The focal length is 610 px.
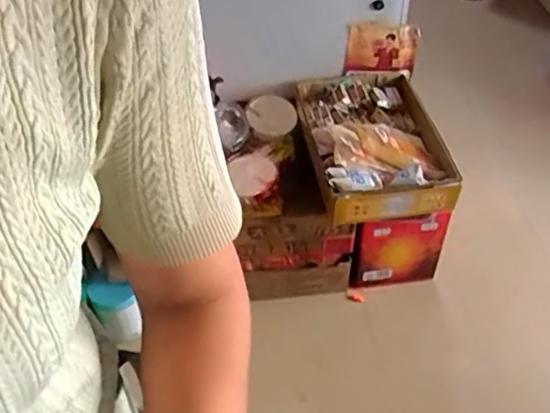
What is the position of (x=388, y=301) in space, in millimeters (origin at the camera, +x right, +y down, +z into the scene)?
(328, 272, 1726)

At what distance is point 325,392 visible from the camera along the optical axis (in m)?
1.51

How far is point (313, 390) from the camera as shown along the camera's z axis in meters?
1.51

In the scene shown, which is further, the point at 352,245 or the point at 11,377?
the point at 352,245

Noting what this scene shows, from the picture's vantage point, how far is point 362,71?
1.63 meters

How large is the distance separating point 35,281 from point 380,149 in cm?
125.3

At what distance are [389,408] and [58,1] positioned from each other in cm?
147.1

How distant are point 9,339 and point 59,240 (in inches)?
1.59

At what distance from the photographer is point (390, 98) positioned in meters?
1.59

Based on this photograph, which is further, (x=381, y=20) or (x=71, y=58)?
(x=381, y=20)

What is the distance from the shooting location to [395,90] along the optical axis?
1.60 meters

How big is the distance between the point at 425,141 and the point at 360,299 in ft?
1.62

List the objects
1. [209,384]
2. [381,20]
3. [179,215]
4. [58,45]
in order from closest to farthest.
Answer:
[58,45] → [179,215] → [209,384] → [381,20]

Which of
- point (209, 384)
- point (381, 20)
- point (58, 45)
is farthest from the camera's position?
point (381, 20)

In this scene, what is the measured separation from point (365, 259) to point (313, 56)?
1.868ft

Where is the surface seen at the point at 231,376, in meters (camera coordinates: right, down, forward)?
(-0.028, 0.111, 0.400)

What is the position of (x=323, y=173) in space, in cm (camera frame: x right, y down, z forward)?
(11.4, -7.7, 142.6)

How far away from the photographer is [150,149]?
11.74 inches

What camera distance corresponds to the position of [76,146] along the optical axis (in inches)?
9.77

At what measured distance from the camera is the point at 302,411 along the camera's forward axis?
1463mm

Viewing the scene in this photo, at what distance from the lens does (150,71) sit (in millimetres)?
271

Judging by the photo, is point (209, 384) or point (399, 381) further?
point (399, 381)

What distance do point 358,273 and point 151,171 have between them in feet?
4.74
